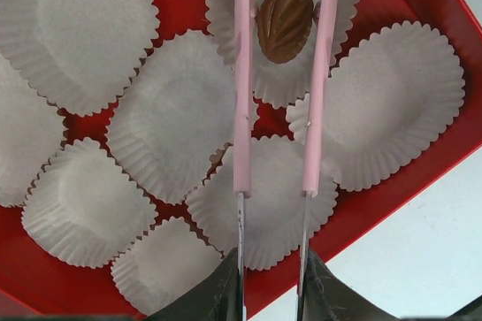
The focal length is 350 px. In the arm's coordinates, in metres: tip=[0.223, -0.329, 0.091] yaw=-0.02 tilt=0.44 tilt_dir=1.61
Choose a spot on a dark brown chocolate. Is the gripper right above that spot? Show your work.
Dark brown chocolate: pixel (285, 27)
Where the gripper would land: (277, 196)
Offset right in the image ≈ 0.005 m
Offset up in the image ≈ 0.088 m
Image right, in the arm's axes = (cos(yaw), sin(yaw)) = (cos(-0.02), sin(-0.02)) = (1.000, -0.020)
Image up, in the arm's axes = (-sin(yaw), cos(yaw)) = (0.020, 1.000)
Move = offset right × image right + offset up × image up = 0.005 × (1.000, -0.020) + 0.088 × (0.020, 1.000) = (0.007, 0.088) m
Goal = tip + move = (0.223, -0.329) + (0.007, 0.088) = (0.230, -0.241) m
Distance to move = √(0.007² + 0.088²) = 0.088 m
Lined up (within 0.02 m)? 0.088 ≥ 0.02, so no
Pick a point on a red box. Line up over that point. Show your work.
Red box: pixel (416, 187)
Where the gripper would land: (277, 196)
Offset right in the image ≈ 0.064 m
Offset up in the image ≈ 0.023 m
Image right, in the arm's axes = (cos(yaw), sin(yaw)) = (cos(-0.02), sin(-0.02)) = (1.000, -0.020)
Image up, in the arm's axes = (-sin(yaw), cos(yaw)) = (0.020, 1.000)
Move = offset right × image right + offset up × image up = 0.064 × (1.000, -0.020) + 0.023 × (0.020, 1.000) = (0.064, 0.022) m
Goal = tip + move = (0.223, -0.329) + (0.064, 0.022) = (0.287, -0.307) m
Distance to move = √(0.064² + 0.022²) = 0.068 m
Already lined up (within 0.02 m)? 0.068 ≥ 0.02, so no
